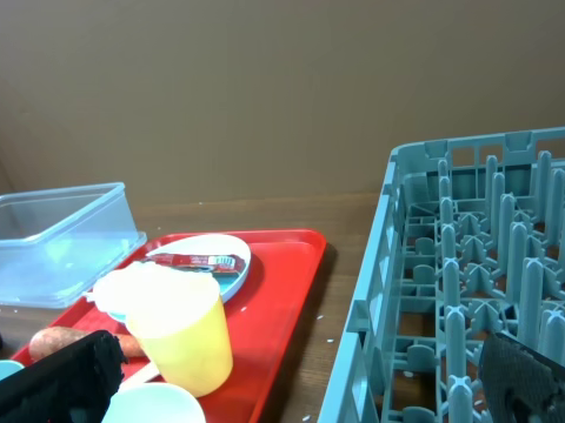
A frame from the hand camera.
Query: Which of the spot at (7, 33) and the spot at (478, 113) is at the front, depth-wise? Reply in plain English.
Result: It's the spot at (478, 113).
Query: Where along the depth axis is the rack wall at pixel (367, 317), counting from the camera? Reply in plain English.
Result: It's 245 millimetres away.
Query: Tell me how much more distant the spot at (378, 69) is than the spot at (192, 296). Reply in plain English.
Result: About 199 millimetres further away.
